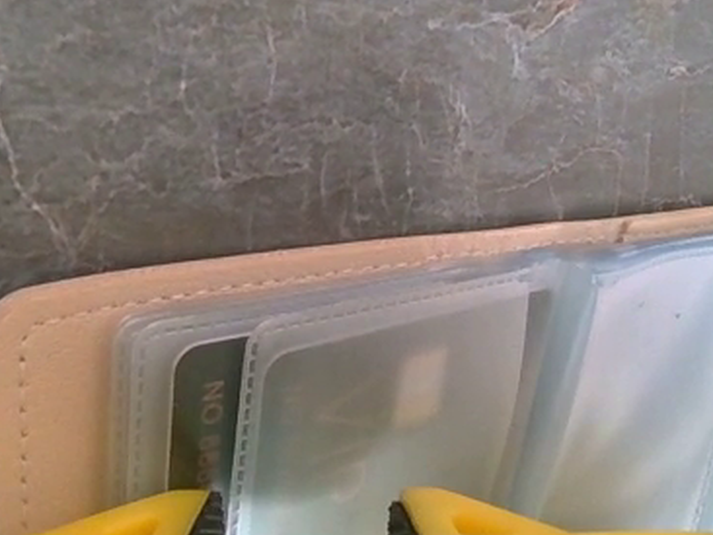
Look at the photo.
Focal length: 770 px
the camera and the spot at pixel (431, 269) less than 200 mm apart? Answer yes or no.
yes

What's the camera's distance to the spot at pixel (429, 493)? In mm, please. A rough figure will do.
about 89 mm

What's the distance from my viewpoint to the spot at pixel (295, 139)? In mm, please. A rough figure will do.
about 93 mm

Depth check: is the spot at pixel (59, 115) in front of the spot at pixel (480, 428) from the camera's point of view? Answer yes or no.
yes

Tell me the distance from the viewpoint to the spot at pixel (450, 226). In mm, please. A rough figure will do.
about 114 mm

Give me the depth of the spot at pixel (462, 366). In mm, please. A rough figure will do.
about 117 mm

